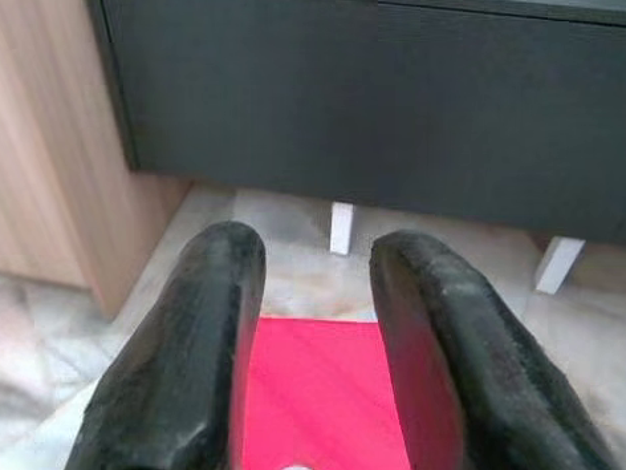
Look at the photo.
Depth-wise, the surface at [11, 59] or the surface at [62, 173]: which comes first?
the surface at [11, 59]
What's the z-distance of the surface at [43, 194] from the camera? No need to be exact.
roughly 75 centimetres
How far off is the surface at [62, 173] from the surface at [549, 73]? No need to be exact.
roughly 66 centimetres
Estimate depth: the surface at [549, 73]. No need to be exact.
roughly 67 centimetres
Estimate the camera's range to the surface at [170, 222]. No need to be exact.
roughly 113 centimetres
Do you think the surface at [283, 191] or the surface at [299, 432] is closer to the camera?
the surface at [299, 432]
